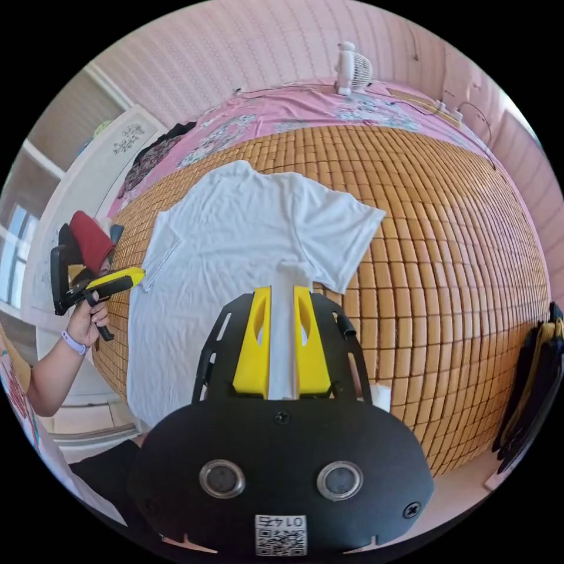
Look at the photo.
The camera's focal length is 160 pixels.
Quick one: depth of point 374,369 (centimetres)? 16.8 cm
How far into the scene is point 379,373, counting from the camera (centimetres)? 16.5 cm
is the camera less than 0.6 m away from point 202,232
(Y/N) Y
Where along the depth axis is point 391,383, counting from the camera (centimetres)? 15.7 cm
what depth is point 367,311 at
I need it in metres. 0.189 m
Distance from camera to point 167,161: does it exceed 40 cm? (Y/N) Y
